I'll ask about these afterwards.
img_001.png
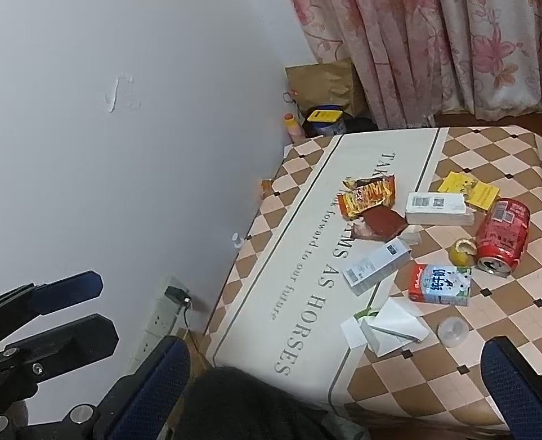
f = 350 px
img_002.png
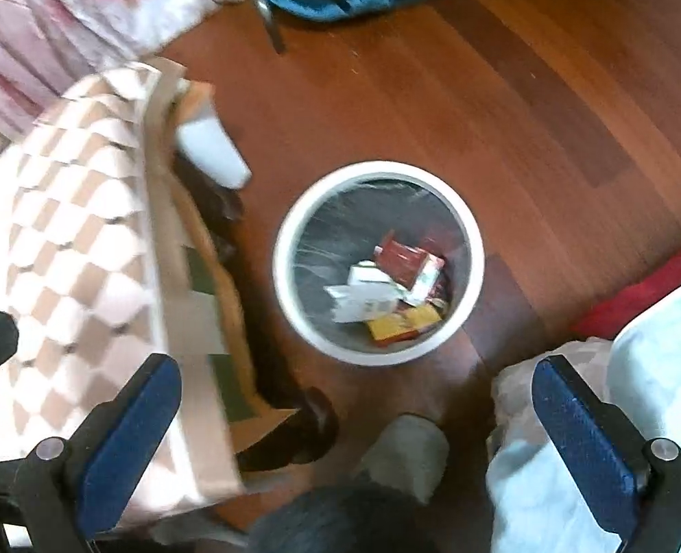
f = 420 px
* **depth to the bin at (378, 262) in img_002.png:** 25.5 inches
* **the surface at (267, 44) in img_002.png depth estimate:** 38.5 inches
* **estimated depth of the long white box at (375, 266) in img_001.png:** 19.3 inches
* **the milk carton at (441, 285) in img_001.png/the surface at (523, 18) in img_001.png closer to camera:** the milk carton at (441, 285) in img_001.png
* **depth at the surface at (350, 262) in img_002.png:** 25.7 inches
